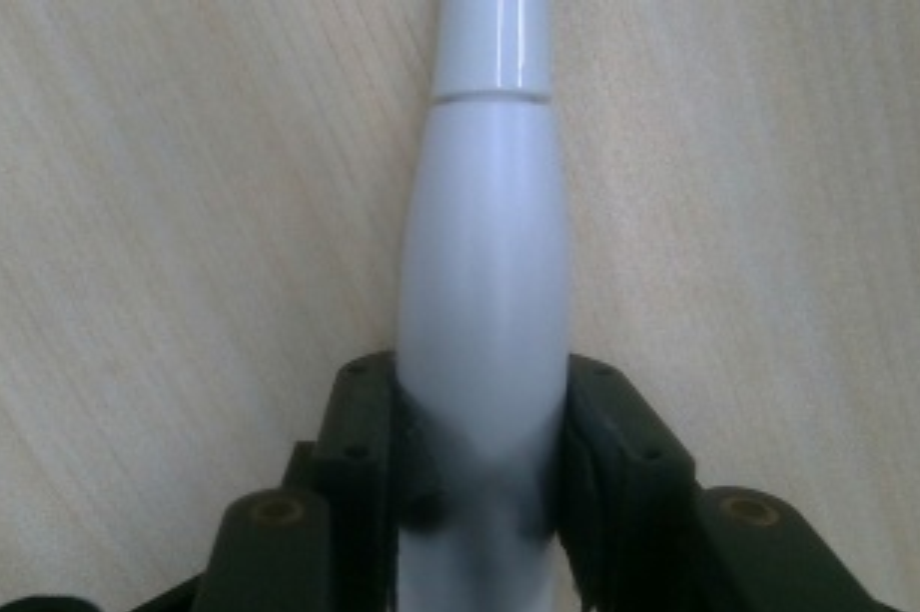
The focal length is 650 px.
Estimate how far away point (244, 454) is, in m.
0.112
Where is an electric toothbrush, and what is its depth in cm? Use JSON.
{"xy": [483, 301], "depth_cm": 7.8}
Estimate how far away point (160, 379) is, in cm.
10.8
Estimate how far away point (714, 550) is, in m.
0.064
